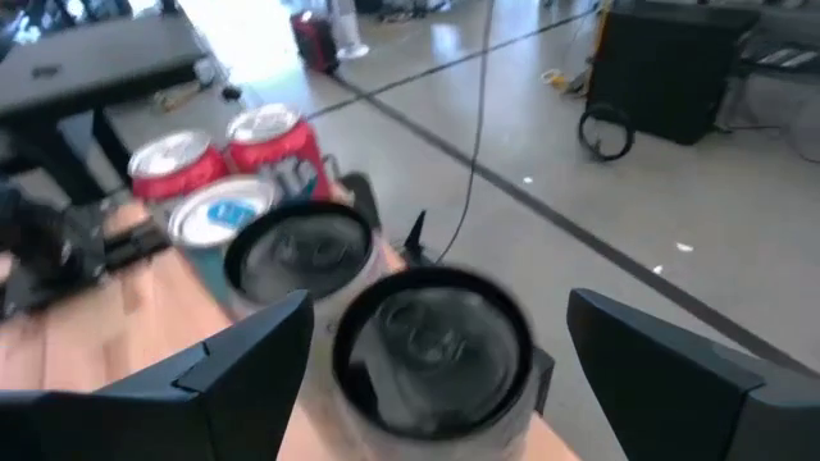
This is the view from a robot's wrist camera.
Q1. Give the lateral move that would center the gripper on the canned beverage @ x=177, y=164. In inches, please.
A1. 6.4 inches to the left.

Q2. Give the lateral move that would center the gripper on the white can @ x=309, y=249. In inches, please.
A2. 1.8 inches to the left.

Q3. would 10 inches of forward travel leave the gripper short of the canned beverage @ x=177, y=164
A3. Nope.

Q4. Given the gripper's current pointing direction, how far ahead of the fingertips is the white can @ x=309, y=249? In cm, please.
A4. Roughly 4.2 centimetres.

